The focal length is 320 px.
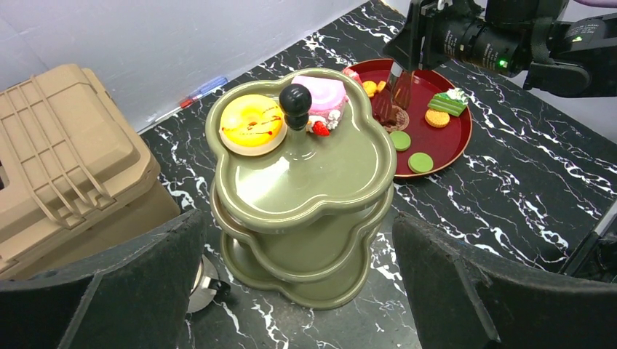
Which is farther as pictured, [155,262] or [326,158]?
[326,158]

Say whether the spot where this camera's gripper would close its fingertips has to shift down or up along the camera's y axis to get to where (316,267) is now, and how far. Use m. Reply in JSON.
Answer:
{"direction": "down", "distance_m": 0.090}

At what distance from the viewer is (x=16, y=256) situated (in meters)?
0.340

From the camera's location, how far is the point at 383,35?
0.785m

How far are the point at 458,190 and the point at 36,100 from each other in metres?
0.663

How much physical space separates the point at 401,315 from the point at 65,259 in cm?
48.1

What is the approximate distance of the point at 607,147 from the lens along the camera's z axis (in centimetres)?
61.1

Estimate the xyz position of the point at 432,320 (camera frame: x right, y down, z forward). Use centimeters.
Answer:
(4.3, 4.8, 10.4)

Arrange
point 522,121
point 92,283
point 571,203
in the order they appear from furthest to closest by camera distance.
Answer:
point 522,121
point 571,203
point 92,283

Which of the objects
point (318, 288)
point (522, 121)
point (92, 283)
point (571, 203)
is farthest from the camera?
point (522, 121)

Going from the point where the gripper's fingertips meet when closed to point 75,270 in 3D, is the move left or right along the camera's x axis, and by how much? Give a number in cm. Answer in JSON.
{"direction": "left", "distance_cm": 5.4}

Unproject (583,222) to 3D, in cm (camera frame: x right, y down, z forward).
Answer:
(48.7, 7.7, 53.7)

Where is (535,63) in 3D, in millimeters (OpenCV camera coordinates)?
(248, -122, 331)

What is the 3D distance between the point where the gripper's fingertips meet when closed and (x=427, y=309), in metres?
0.067

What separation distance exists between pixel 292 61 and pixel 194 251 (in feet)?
2.238

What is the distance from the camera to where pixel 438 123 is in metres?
0.627

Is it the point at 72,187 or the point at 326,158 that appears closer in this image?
the point at 326,158

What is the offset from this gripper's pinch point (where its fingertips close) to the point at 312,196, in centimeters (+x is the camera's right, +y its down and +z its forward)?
(1.2, 0.1, 15.1)

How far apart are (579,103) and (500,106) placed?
5.81 inches

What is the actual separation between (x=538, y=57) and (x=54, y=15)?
2.103 feet

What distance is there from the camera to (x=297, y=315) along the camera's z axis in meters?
0.476

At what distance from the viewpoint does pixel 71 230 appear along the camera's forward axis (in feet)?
1.202

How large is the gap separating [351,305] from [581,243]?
402 millimetres

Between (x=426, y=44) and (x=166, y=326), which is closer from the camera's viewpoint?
(x=166, y=326)

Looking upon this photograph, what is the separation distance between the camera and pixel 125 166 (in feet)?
1.247

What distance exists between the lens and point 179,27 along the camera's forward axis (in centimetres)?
58.9

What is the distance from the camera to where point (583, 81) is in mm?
311
